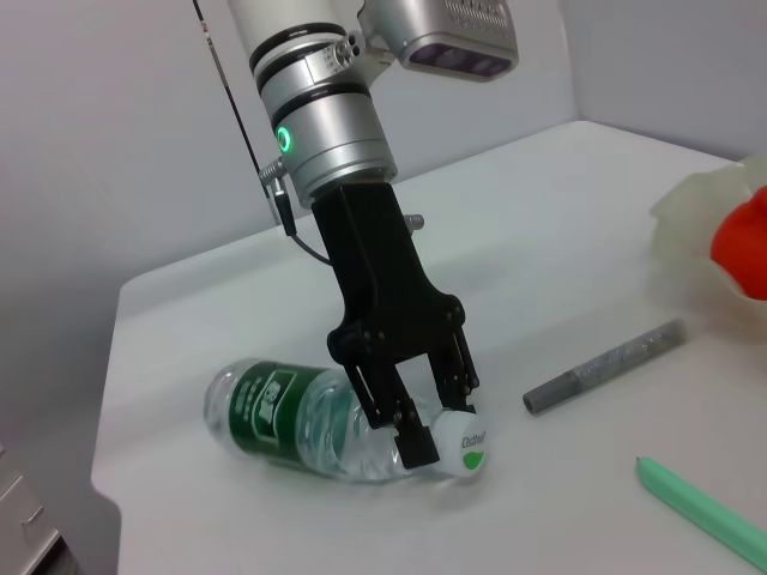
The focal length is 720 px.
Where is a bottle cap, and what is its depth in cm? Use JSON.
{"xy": [459, 431], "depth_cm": 36.0}
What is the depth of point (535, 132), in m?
0.92
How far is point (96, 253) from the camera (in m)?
0.83
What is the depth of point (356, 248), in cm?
34.8
